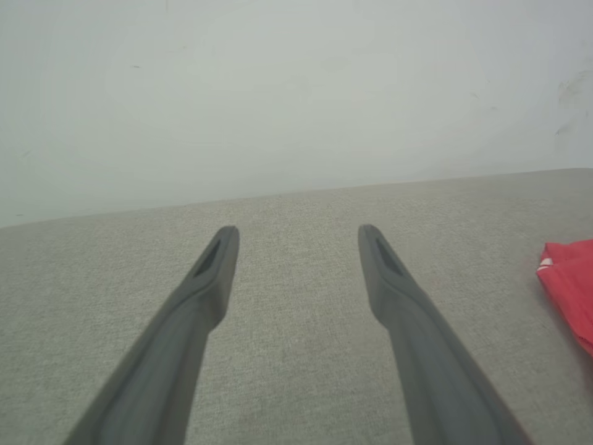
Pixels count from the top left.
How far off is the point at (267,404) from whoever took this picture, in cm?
18.2

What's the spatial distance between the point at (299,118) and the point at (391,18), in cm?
22.1

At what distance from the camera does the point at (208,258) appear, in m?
0.092

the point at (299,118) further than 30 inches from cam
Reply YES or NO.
NO

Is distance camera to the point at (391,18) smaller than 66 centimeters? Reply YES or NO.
YES

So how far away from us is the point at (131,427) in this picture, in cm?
5.4

